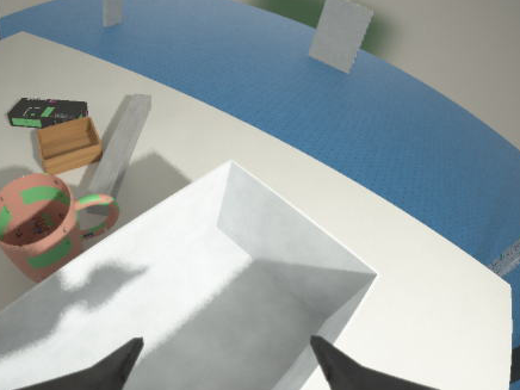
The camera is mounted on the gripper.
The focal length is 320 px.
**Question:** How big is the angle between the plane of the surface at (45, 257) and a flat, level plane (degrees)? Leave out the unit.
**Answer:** 88

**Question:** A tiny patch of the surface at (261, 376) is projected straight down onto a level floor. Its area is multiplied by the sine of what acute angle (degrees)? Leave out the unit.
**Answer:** 90

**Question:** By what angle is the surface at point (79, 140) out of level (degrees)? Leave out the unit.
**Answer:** 1

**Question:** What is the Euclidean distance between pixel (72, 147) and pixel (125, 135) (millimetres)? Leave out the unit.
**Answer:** 80

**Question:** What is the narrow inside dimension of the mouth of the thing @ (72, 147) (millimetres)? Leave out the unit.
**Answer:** 67

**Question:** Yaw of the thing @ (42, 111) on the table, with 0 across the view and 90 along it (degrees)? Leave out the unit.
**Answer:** 1

